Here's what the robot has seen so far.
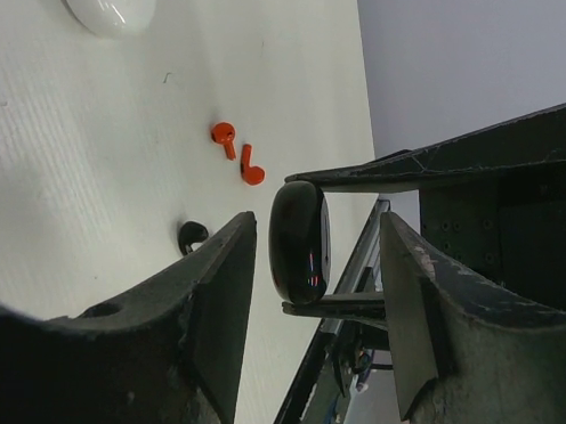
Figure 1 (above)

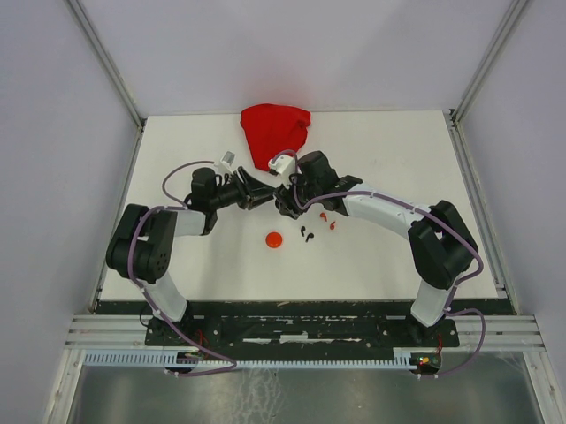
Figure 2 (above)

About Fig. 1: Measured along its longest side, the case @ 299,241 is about 4.6 cm.
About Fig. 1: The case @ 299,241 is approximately 2.3 cm in width.
